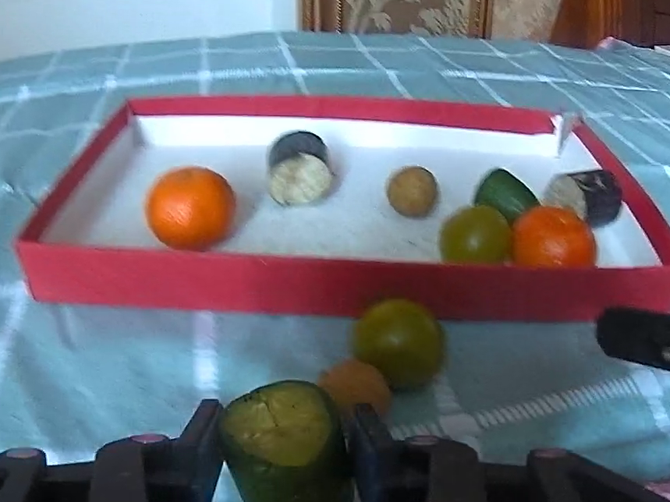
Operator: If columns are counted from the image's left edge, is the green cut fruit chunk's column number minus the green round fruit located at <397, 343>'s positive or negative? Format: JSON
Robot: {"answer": "negative"}
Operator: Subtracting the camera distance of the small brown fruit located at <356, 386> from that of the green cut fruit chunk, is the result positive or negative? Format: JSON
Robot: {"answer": "negative"}
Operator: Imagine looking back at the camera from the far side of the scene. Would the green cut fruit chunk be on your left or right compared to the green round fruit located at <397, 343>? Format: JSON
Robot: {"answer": "right"}
